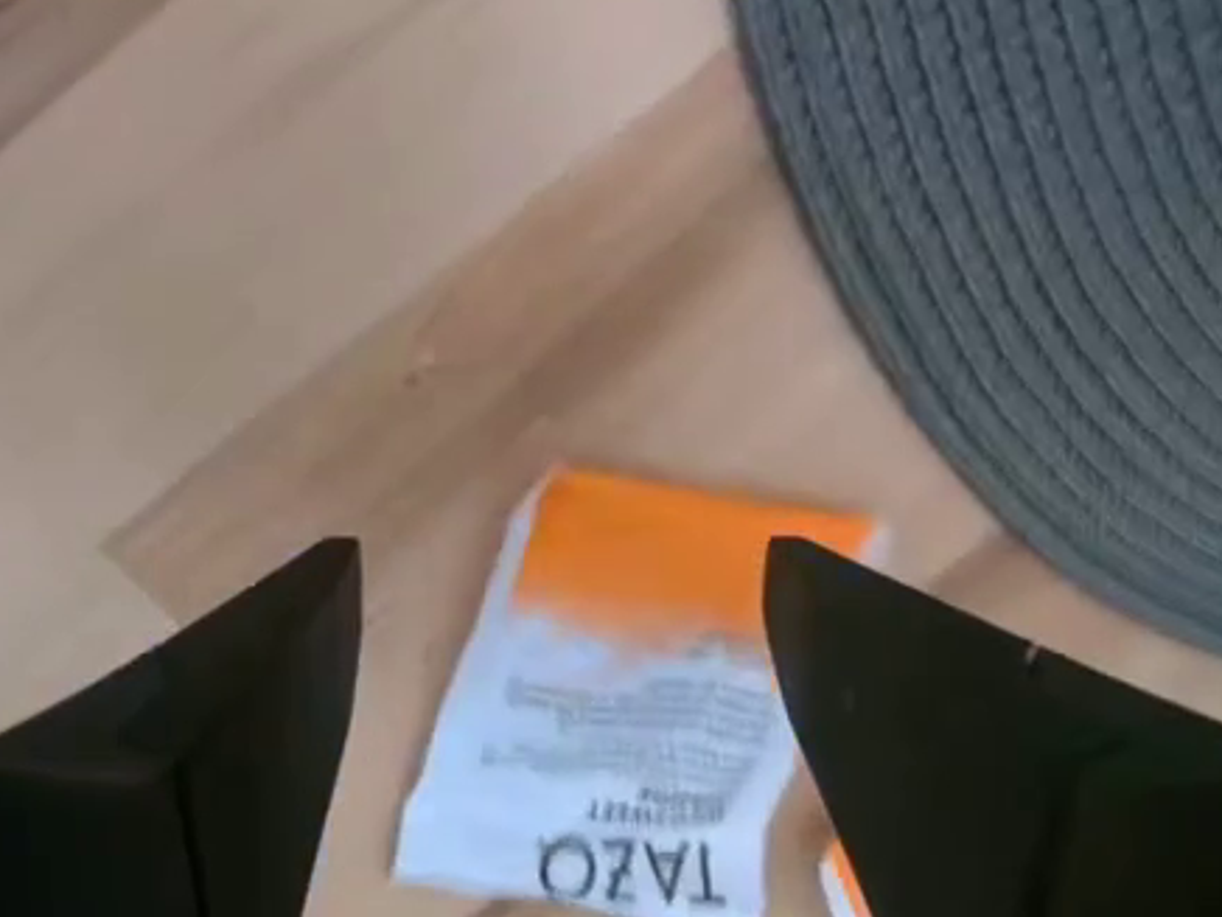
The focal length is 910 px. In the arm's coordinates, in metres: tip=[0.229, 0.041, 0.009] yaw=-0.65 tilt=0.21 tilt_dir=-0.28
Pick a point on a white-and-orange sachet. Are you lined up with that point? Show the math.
White-and-orange sachet: at (626, 713)
Going straight down, the gripper lands at: (524, 514)
Gap right in the image ≈ 0.017 m
Gap up in the image ≈ -0.035 m
Image right, in the arm's axes = (cos(yaw), sin(yaw)) = (cos(-0.65), sin(-0.65)) = (0.796, -0.605)
Image up, in the arm's axes = (-sin(yaw), cos(yaw)) = (0.605, 0.796)
Move = gap right · image right + gap up · image up = 0.017 · (0.796, -0.605) + (-0.035) · (0.605, 0.796) = (-0.008, -0.038) m
New position = tip + move = (0.229, 0.041) + (-0.008, -0.038) = (0.221, 0.003) m
Length of the move = √((-0.008)² + (-0.038)²) = 0.039 m
Lined up (within 0.02 m)? 0.039 ≥ 0.02, so no
